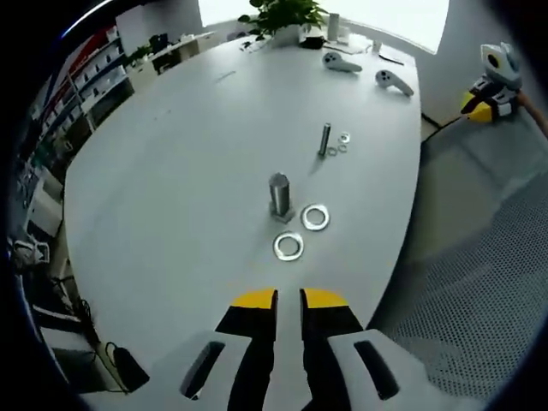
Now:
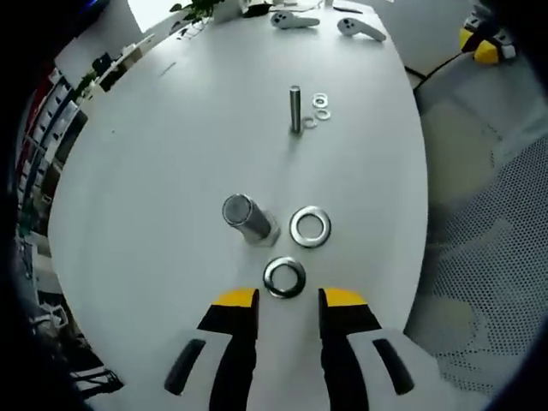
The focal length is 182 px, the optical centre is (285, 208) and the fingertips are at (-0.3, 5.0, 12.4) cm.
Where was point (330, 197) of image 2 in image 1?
[335, 204]
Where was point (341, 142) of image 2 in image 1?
[352, 170]
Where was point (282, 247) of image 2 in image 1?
[293, 224]
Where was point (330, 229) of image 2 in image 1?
[329, 223]
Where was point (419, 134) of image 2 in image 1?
[414, 180]
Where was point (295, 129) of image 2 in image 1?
[321, 153]
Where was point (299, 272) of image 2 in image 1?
[299, 245]
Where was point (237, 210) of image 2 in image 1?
[277, 180]
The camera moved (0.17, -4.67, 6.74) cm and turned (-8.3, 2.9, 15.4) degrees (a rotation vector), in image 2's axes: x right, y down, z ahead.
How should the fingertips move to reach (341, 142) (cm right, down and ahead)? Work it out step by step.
Same point in image 1: (352, 170)
Lens distortion: small
With the camera's turn undone = (352, 170) rotated by (8.3, -2.9, -15.4) degrees = (328, 126)
Shift in y = 126 − 142 = -16 px
Pixels from centre = 126 − 208 = -82 px
Depth = (focal length × move down − pixels from centre × move ahead) ÷ shift = (182 × (-4.67) − (-82) × 6.74) ÷ (-16) = (-849.94 − (-552.68)) ÷ (-16) = -297.26 ÷ (-16) = 18.6 cm
Right of the camera ≈ 6.2 cm
Down from the camera ≈ -7.4 cm
Offset = (right, down, depth) − fingertips = (6.2, -7.4, 18.6) − (-0.3, 5.0, 12.4) = (6.5, -12.4, 6.2) cm
Between the fingers? no
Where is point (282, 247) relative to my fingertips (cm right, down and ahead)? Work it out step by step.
Same point in image 1: (293, 224)
Lens distortion: small
With the camera's turn undone = (293, 224) rotated by (8.3, -2.9, -15.4) degrees = (284, 196)
Shift in y = 196 − 247 = -51 px
Pixels from centre = 196 − 208 = -12 px
Depth = (focal length × move down − pixels from centre × move ahead) ÷ shift = (182 × (-4.67) − (-12) × 6.74) ÷ (-51) = (-849.94 − (-80.88)) ÷ (-51) = -769.06 ÷ (-51) = 15.1 cm
Right of the camera = (x − centre x) × depth ÷ focal length = (282 − 285) × 15.1 ÷ 182 = -0.2 cm
Down from the camera = (y − centre y) × depth ÷ focal length = (247 − 208) × 15.1 ÷ 182 = 3.2 cm
Offset = (right, down, depth) − fingertips = (-0.2, 3.2, 15.1) − (-0.3, 5.0, 12.4) = (0.1, -1.8, 2.7) cm
Between the fingers? no
